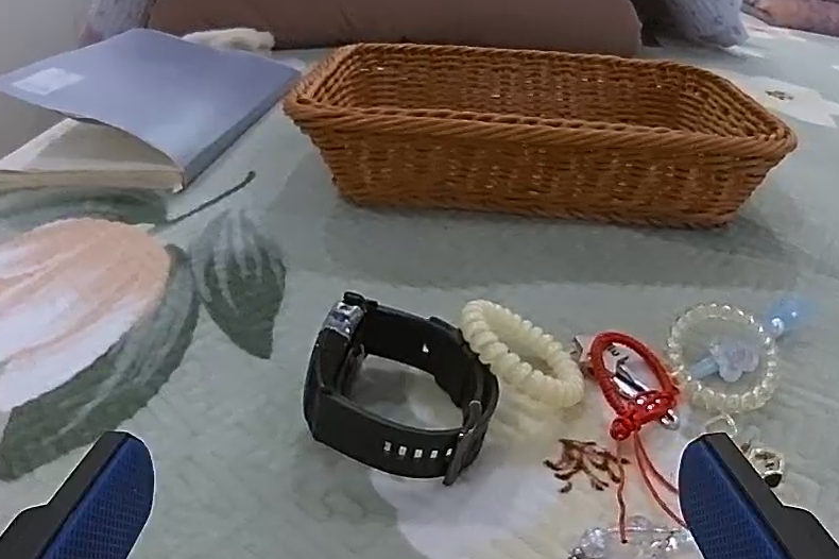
How much jaw opening does the black wristwatch require (centimeters)?
Answer:
~6.0 cm
what is distance of the brown wicker basket to the camera
In centimeters, please.
Answer:
~31.1 cm
Can you tell how far the black wristwatch is from the camera (centimeters)?
Answer:
~22.0 cm
